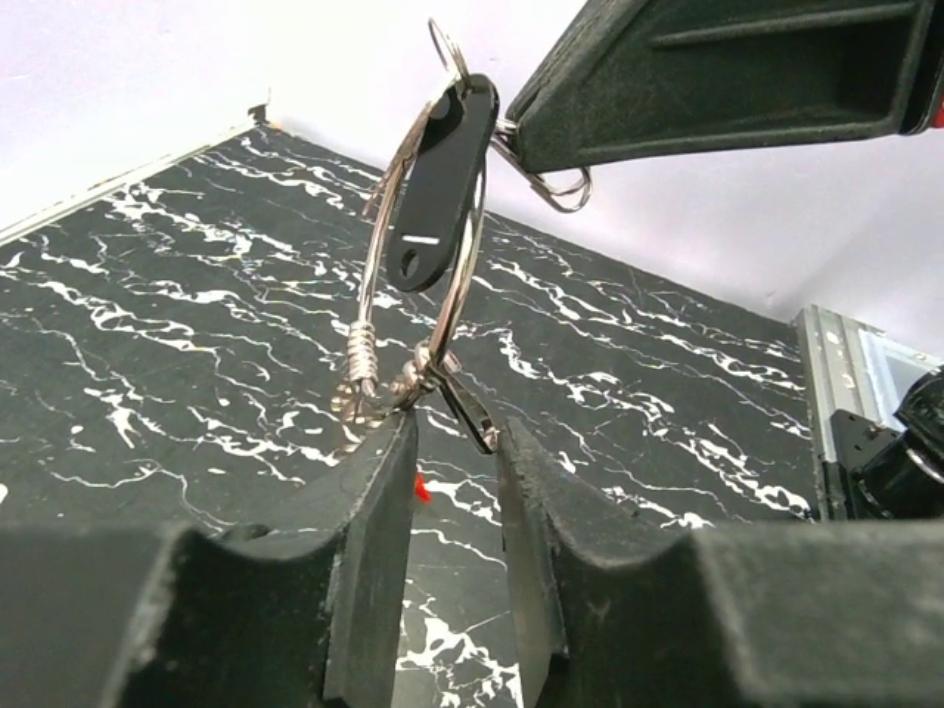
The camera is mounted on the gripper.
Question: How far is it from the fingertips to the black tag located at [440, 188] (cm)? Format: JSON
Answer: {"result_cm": 6.1}

